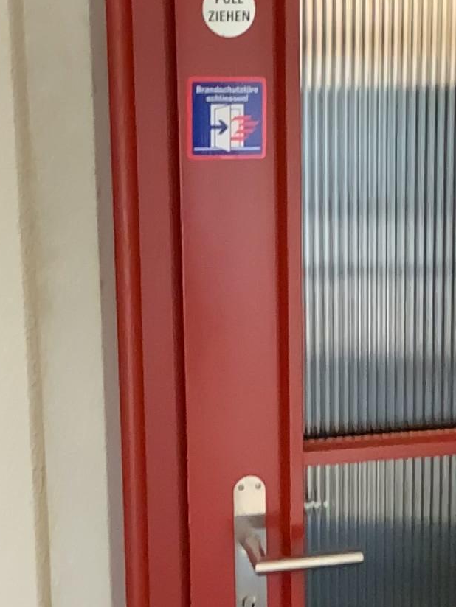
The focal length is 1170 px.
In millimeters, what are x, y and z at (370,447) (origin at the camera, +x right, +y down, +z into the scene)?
(178, 181, 1473)

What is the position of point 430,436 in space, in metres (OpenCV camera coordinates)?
(0.26, 0.17, 1.49)

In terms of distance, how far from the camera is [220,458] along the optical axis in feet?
4.64

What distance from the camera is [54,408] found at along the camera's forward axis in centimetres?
127

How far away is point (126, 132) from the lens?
133 cm

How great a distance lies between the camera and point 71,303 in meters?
1.25

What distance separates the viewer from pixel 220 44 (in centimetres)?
133

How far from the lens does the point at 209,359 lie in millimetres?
1396

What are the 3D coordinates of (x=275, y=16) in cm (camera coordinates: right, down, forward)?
(5, -32, 132)

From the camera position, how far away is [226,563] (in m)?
1.44

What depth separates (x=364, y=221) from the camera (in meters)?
4.31

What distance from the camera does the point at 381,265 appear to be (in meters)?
4.21
